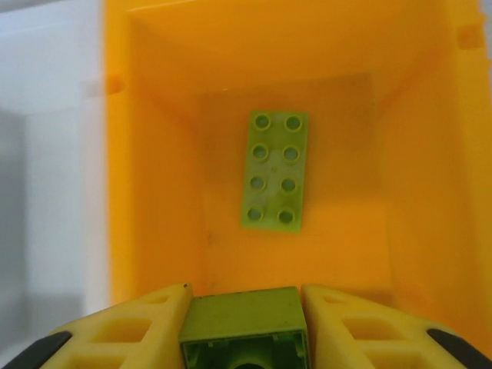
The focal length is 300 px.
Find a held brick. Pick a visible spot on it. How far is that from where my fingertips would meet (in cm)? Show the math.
Where the fingertips would meet: at (247, 299), depth ≈ 9.3 cm
Held brick: at (242, 327), depth ≈ 7.0 cm
Ahead = object depth - fingertip depth = 7.0 - 9.3 = -2.3 cm
Right of the fingertips ≈ -0.1 cm
Down from the fingertips ≈ -0.2 cm
Total distance = √(ahead² + right² + down²) = √((-2.3)² + (-0.1)² + (-0.2)²) = 2.3 cm
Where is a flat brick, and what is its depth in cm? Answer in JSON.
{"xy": [274, 169], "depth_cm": 15.9}
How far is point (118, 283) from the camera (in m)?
0.10
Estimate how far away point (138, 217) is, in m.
0.10
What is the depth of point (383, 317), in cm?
6.9
